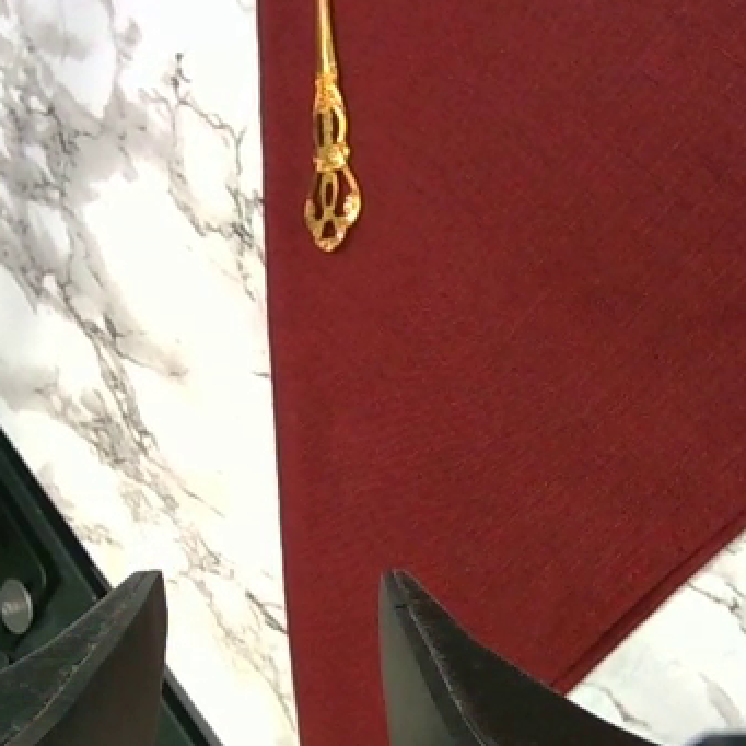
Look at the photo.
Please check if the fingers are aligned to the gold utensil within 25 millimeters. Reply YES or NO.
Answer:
NO
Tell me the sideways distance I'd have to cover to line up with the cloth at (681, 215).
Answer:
right 115 millimeters
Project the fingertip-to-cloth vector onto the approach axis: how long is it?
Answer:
133 millimeters
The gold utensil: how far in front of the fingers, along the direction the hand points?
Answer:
202 millimeters
